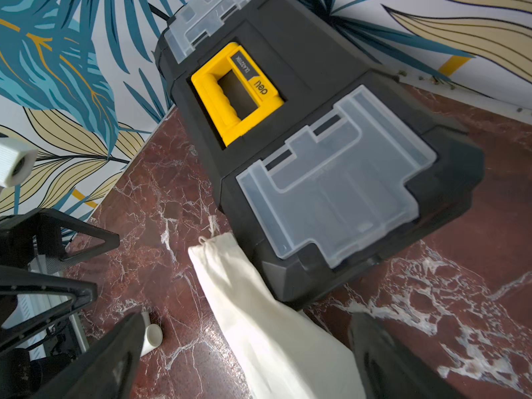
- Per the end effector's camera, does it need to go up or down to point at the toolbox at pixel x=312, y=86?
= up
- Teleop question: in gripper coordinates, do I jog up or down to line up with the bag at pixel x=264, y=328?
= down
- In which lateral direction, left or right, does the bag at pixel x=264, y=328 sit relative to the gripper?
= right
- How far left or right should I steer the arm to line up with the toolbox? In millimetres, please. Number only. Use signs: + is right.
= 59
